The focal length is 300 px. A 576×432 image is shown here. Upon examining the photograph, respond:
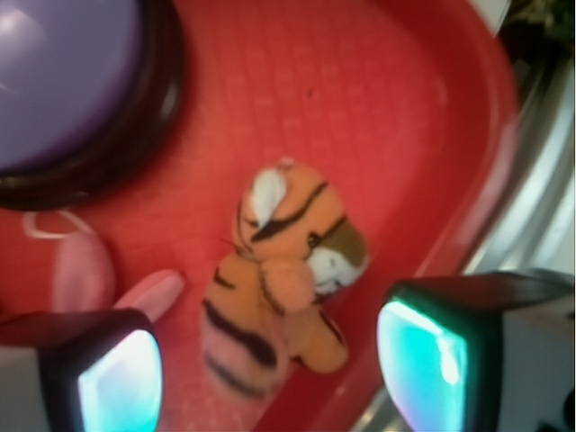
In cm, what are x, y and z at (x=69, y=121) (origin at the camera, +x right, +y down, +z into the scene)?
(-4.6, -2.3, 6.4)

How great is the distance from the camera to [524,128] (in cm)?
10.7

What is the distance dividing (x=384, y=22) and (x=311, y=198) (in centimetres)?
8.1

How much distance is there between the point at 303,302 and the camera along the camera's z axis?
0.065m

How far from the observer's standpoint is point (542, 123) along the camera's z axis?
102mm

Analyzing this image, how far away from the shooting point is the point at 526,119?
108 millimetres

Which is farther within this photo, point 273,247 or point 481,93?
point 481,93

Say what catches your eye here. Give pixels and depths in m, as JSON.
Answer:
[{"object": "tiger", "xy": [280, 283], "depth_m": 0.064}]

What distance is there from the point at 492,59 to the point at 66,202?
14.7cm

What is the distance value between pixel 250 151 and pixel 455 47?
0.082 meters

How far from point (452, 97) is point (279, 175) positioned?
0.267 feet

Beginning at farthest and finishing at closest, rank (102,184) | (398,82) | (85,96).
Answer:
(398,82) → (102,184) → (85,96)

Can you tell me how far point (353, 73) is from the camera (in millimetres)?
104

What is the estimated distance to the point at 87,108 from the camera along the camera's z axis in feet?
0.213

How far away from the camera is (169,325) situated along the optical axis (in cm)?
9.8

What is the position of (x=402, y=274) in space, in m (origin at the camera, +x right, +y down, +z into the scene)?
(0.042, 0.018, 0.096)

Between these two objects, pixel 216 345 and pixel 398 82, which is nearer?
pixel 216 345

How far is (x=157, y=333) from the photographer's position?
0.319 feet
